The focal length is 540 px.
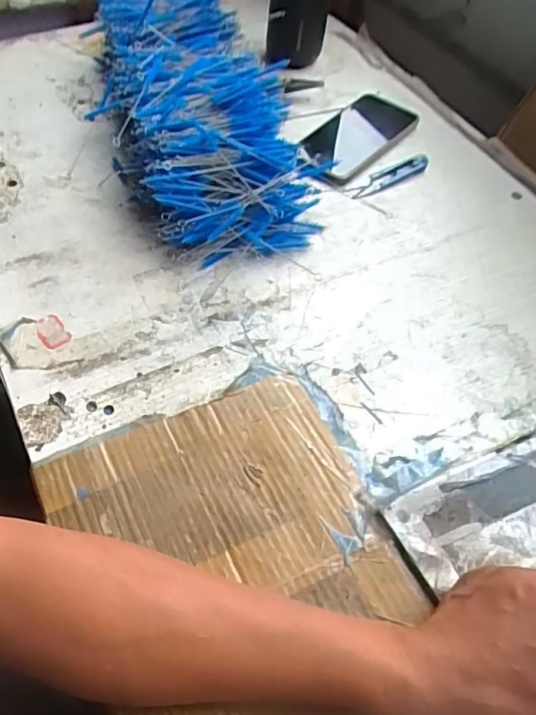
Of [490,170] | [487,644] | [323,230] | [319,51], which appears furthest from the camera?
[319,51]

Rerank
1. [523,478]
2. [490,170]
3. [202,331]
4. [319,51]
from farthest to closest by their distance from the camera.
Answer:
[319,51] > [490,170] > [202,331] > [523,478]

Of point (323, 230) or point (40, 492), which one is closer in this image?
point (40, 492)

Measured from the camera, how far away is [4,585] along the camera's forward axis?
10.19 inches

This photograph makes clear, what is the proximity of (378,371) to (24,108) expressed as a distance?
54.8cm

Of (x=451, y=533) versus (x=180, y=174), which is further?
(x=180, y=174)

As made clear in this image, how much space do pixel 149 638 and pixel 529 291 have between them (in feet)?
1.542

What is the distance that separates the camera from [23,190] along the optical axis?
0.560 meters

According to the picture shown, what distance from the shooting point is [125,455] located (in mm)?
393

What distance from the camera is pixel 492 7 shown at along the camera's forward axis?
0.870m

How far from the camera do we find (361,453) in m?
0.419

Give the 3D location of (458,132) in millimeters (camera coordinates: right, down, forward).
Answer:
(221, -265, 714)

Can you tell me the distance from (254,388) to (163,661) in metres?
0.222

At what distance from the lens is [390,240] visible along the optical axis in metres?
0.579

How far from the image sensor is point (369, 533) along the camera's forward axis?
37.7 centimetres

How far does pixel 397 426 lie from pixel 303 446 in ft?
0.268

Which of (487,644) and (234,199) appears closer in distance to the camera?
(487,644)

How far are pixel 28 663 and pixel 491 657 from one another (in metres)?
0.239

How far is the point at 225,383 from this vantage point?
0.444 metres

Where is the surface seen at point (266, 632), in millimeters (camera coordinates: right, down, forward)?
(-1, 149, 279)

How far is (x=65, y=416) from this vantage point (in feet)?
1.347

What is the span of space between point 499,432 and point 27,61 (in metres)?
0.743

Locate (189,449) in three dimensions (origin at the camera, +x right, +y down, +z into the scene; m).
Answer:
(-0.061, 0.072, 0.402)
